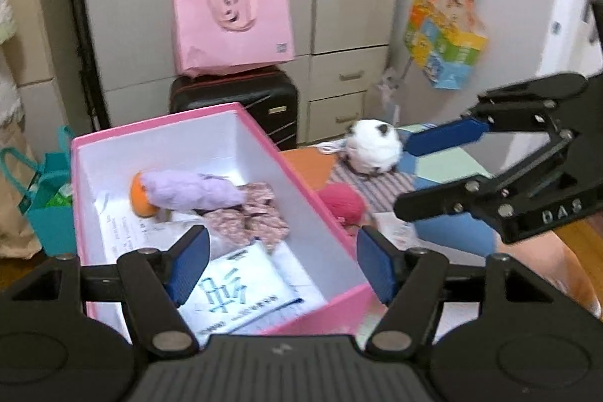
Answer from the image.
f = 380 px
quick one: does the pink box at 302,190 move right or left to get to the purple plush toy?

left

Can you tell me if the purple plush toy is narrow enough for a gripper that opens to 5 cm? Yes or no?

yes

